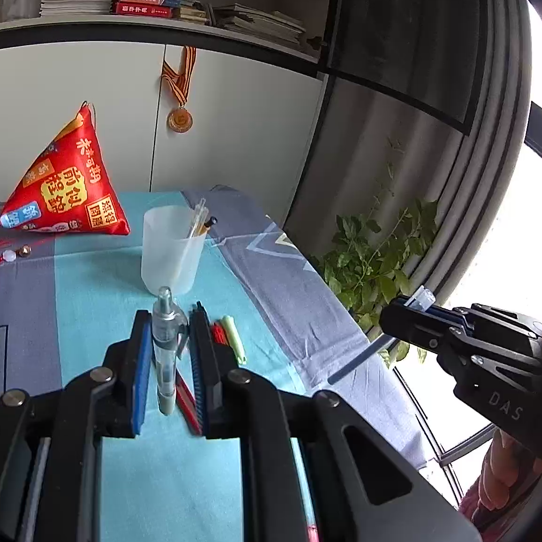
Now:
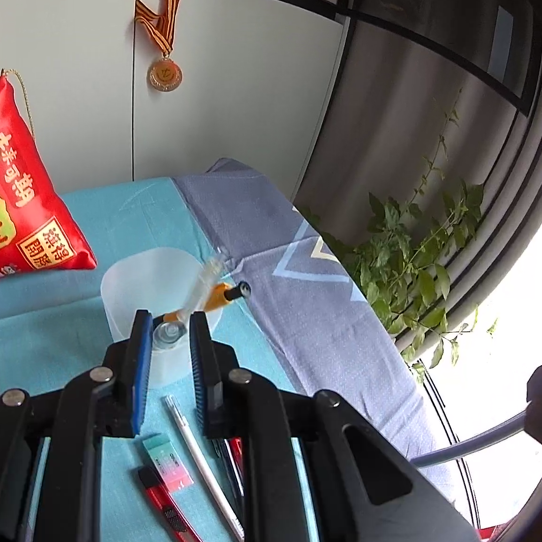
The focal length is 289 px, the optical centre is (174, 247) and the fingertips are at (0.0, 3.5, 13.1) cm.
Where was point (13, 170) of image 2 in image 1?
[91, 161]
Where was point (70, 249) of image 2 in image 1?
[116, 217]
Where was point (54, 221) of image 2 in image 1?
[109, 197]
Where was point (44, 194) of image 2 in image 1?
[105, 180]
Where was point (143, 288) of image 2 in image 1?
[165, 231]
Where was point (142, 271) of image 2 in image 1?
[165, 220]
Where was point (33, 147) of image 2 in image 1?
[99, 152]
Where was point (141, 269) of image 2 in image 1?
[164, 217]
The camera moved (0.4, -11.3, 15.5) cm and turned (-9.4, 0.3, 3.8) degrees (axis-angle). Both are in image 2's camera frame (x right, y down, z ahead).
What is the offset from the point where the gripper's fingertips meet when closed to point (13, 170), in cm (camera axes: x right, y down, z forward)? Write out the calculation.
Match in image 1: (91, 161)
Lens distortion: too large to triangulate
Estimated depth ≈ 20.9 cm
Right of the camera ≈ -13.5 cm
Down from the camera ≈ -6.5 cm
From the fingertips = (right, down, depth) − fingertips = (-13.5, -6.5, 20.9) − (0.0, 3.5, 13.1) = (-13.5, -10.0, 7.8) cm
Between the fingers? no
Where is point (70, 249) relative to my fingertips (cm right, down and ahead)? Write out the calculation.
Match in image 1: (116, 217)
Lens distortion: small
Corrected for the turn = (116, 217) rotated by (9.4, -0.3, -3.8) degrees = (109, 172)
Shift in y = 172 − 249 = -77 px
Pixels from centre = 172 − 247 = -75 px
Depth = (focal length × move down − pixels from centre × move ahead) / shift = (289 × (-11.3) − (-75) × 15.5) / (-77) = (-3265.7 − (-1162.5)) / (-77) = -2103.2 / (-77) = 27.3 cm
Right of the camera ≈ -10.3 cm
Down from the camera ≈ 0.3 cm
From the fingertips = (right, down, depth) − fingertips = (-10.3, 0.3, 27.3) − (0.0, 3.5, 13.1) = (-10.3, -3.2, 14.2) cm
Between the fingers? no
